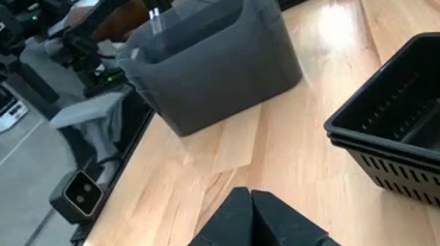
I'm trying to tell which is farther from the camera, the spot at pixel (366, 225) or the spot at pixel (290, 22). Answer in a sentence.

In this photo, of the spot at pixel (366, 225) and the spot at pixel (290, 22), the more distant one is the spot at pixel (290, 22).

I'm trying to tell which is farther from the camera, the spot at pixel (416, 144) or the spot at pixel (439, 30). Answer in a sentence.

In this photo, of the spot at pixel (416, 144) and the spot at pixel (439, 30), the more distant one is the spot at pixel (439, 30).

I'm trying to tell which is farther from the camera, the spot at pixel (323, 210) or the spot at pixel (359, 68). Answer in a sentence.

In this photo, of the spot at pixel (323, 210) and the spot at pixel (359, 68), the more distant one is the spot at pixel (359, 68).

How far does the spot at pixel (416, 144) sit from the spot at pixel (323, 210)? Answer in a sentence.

The Euclidean distance from the spot at pixel (323, 210) to the spot at pixel (416, 144) measures 3.3 inches.

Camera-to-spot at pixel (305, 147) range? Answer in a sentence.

From the look of it, the spot at pixel (305, 147) is 14.2 inches from the camera.

